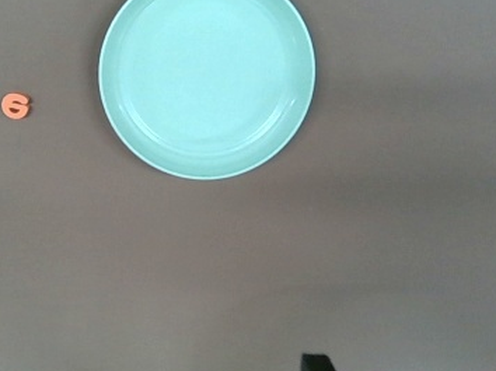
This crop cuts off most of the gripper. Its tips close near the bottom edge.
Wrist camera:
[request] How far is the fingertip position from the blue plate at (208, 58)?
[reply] 388 mm.
